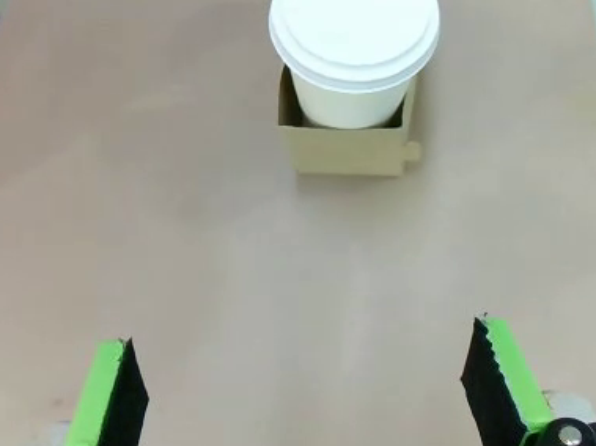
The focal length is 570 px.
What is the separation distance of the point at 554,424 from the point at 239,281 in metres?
0.35

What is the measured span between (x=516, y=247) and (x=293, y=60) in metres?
0.23

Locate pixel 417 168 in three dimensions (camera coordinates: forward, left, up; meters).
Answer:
(0.440, -0.094, 0.042)

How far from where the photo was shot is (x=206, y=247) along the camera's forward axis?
0.45 metres

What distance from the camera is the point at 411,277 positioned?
419mm

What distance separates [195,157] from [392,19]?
24.3 centimetres

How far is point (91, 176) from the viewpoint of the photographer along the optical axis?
0.49 metres

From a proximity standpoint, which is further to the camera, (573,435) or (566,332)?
(566,332)

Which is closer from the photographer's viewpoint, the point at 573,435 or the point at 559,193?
the point at 573,435

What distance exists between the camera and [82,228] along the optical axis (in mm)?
474

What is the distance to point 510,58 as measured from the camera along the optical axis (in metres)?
0.45

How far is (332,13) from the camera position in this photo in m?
0.28

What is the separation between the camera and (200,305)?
0.44 m

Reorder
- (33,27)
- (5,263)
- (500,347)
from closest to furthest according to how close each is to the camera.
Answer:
(500,347) → (5,263) → (33,27)

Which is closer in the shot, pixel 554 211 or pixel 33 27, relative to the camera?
pixel 554 211

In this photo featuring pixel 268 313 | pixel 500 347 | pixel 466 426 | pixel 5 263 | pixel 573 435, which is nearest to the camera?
pixel 573 435

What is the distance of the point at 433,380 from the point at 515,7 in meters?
0.33

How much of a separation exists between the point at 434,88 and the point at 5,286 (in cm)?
41.8

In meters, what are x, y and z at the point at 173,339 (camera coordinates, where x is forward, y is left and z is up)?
(0.435, 0.097, -0.093)

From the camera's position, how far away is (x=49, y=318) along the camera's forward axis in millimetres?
457

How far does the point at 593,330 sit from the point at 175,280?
329mm

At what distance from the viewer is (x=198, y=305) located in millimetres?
440

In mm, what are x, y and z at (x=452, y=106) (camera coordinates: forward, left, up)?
(449, -127, 95)
